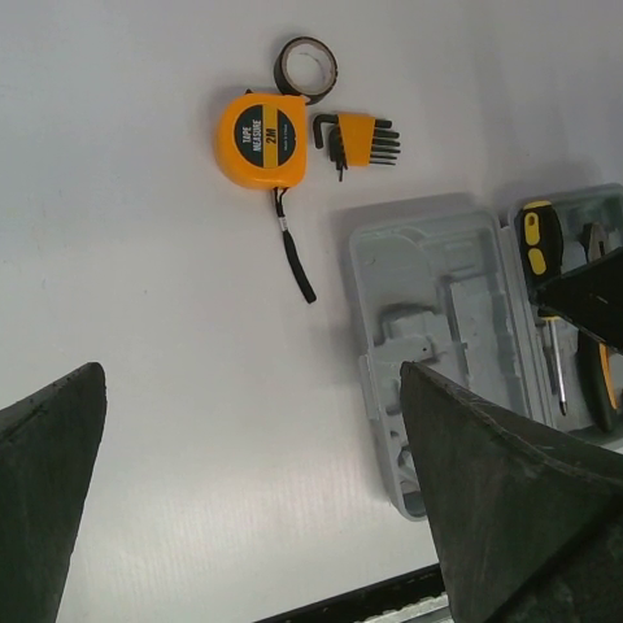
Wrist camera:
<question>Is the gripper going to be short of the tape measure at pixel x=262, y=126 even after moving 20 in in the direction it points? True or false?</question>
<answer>False</answer>
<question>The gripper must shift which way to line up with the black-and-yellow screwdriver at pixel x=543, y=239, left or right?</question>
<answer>Right</answer>
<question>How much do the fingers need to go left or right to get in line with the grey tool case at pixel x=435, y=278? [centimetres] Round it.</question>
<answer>13 cm to the right</answer>
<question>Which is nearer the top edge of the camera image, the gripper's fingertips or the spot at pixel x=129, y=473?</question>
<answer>The gripper's fingertips</answer>
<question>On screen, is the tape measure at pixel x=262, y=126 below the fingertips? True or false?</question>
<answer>False</answer>
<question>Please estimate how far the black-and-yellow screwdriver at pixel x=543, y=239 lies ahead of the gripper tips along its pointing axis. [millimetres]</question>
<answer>182 mm</answer>
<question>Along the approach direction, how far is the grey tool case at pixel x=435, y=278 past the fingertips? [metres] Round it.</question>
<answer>0.17 m</answer>
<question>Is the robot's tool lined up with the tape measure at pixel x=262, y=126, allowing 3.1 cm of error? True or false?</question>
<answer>False</answer>
